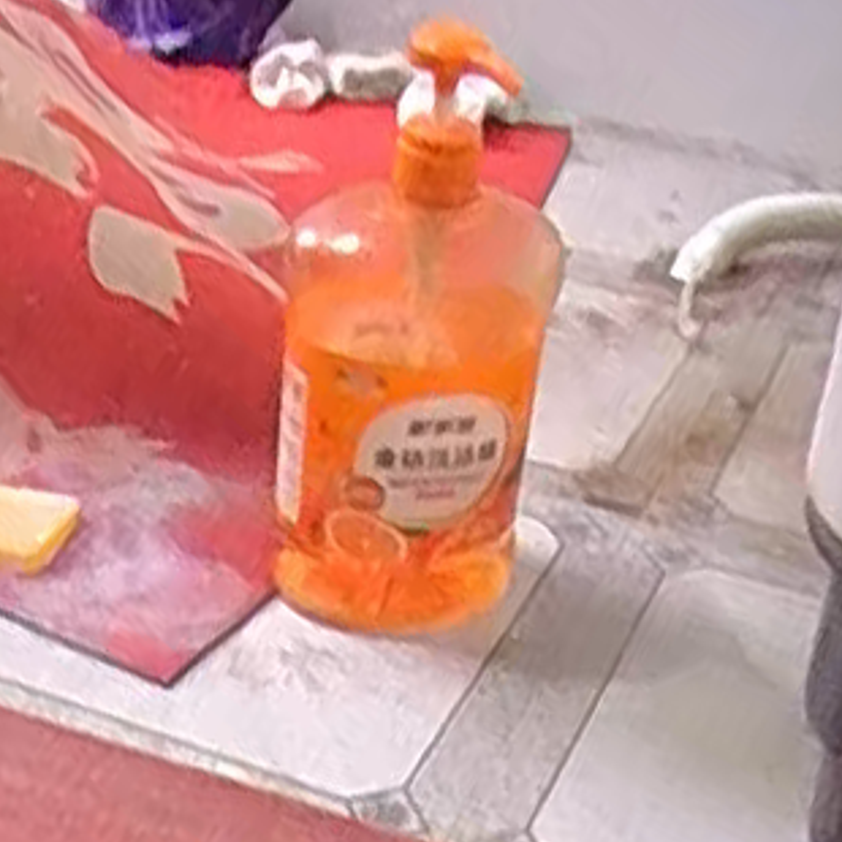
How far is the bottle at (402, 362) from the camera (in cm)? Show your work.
Opposite edges: (452, 20), (387, 632)
True span ≈ 27.3 cm
Span in the image = √((452 - 387)² + (632 - 20)²) = 615 px
Focal length ≈ 1610 px
Depth = focal length × true span / span in the image = 1610 × 27.3 / 615 = 71.5 cm
